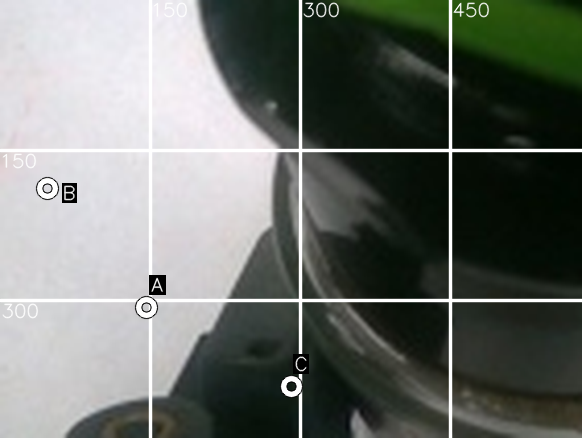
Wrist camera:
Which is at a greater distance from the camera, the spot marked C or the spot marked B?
The spot marked B

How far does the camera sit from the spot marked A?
6.1 inches

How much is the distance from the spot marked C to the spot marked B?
4.2 inches

